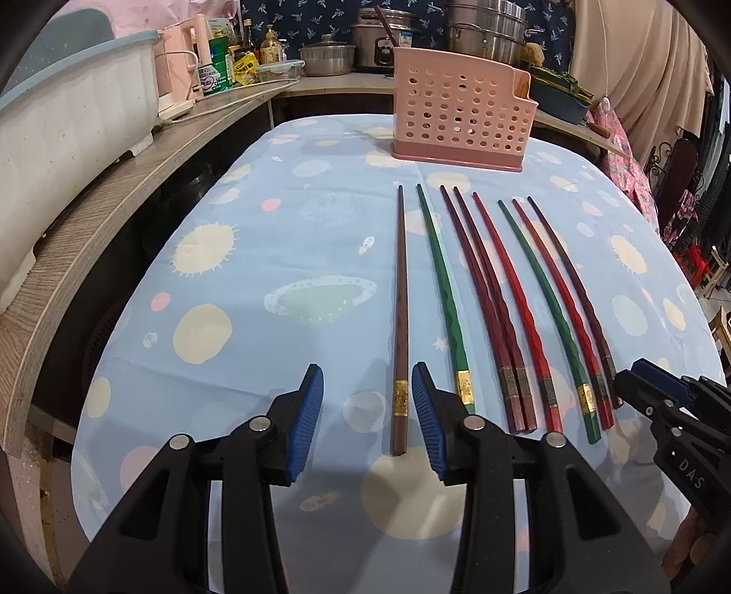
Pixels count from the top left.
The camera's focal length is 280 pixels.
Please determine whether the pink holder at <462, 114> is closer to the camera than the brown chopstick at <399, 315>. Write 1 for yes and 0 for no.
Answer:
0
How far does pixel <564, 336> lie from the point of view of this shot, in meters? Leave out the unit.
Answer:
0.16
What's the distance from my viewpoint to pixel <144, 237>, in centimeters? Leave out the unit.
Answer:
46
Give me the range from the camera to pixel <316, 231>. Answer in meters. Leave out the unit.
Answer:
0.23
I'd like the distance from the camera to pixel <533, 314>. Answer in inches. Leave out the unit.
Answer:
7
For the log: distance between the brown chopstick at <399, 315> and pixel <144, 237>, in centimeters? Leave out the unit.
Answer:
60
